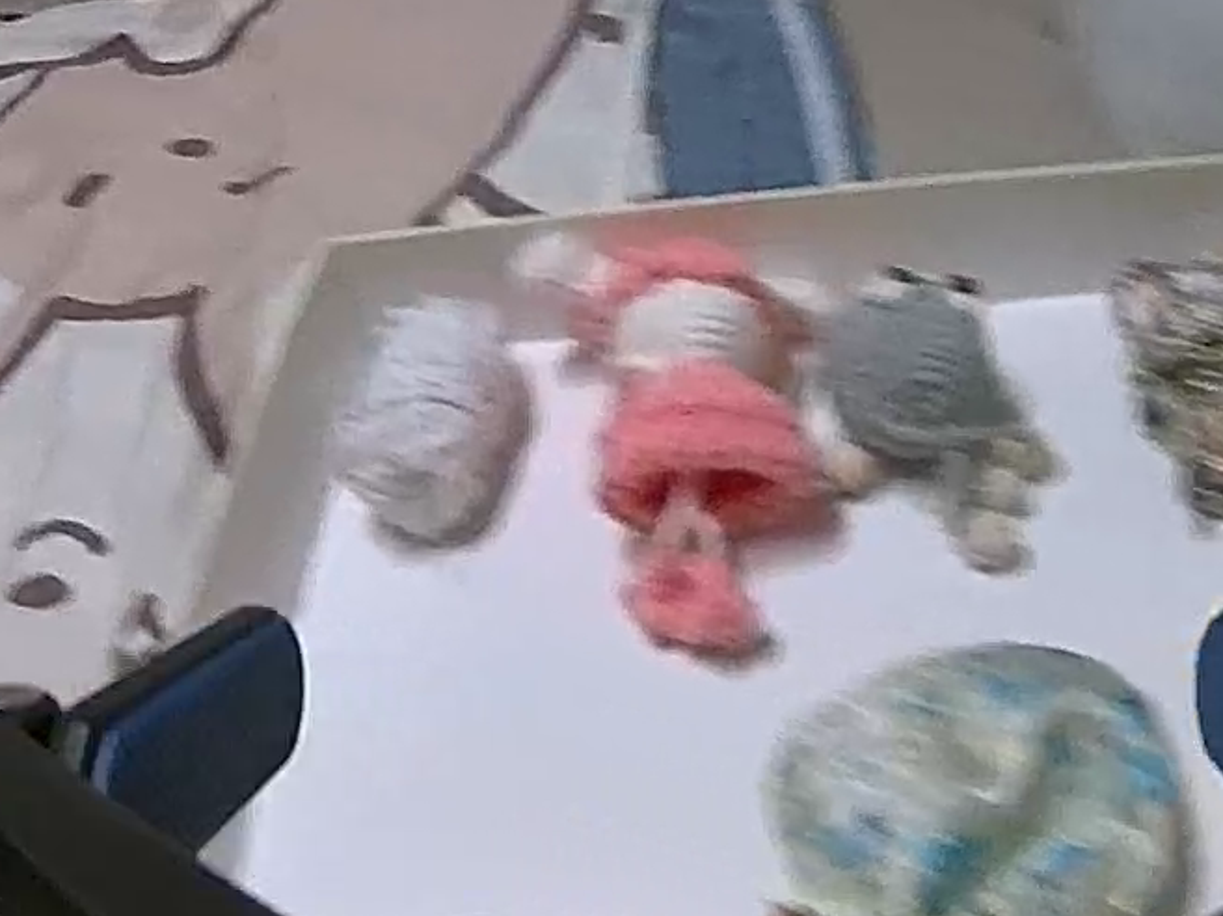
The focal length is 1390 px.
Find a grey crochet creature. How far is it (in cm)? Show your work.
Position in the image: (922, 399)
Endpoints: (860, 290), (992, 571)
Apparent span = sqrt((992 - 860)^2 + (571 - 290)^2) = 310 px
Real span ≈ 8.8 cm
Depth = focal length * real span / apparent span = 1390 * 8.8 / 310 = 39.5 cm
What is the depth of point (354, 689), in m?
0.362
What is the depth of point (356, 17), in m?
0.650
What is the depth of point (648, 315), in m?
0.408
